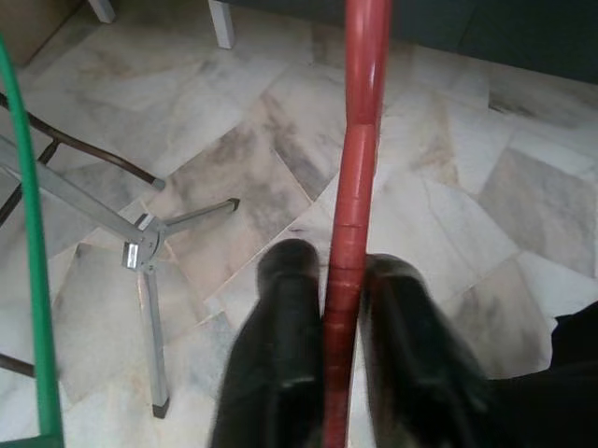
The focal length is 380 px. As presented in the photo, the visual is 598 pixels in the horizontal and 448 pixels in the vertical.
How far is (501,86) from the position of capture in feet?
3.26

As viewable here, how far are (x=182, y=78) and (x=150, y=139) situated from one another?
0.686ft

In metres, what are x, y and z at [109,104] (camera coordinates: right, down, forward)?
(-0.509, -0.323, 0.997)

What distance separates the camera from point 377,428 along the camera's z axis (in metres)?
0.07

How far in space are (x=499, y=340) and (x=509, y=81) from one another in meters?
0.68

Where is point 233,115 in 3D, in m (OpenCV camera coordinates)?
(-0.176, -0.286, 0.976)

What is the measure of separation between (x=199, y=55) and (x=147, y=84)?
16.9 centimetres

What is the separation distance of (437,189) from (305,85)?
0.45m

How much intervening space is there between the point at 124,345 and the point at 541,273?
2.907 ft

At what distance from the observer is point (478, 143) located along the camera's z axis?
0.93 m

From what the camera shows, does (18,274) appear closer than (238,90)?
Yes

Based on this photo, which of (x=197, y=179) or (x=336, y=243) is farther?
(x=197, y=179)

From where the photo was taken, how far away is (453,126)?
3.104ft

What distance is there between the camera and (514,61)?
0.75 metres

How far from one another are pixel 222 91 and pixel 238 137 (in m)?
0.16

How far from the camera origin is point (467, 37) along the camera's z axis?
2.417 ft

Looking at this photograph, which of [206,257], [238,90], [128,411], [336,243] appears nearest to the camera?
[336,243]

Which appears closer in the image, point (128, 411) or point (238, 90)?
point (128, 411)

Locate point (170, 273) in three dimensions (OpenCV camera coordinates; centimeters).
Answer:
(-28.2, 10.6, 81.3)

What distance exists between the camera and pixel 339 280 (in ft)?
0.27

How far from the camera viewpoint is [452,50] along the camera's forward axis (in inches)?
30.40

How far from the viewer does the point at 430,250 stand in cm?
82.7

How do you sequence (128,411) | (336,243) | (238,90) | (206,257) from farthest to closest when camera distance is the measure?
(238,90), (206,257), (128,411), (336,243)
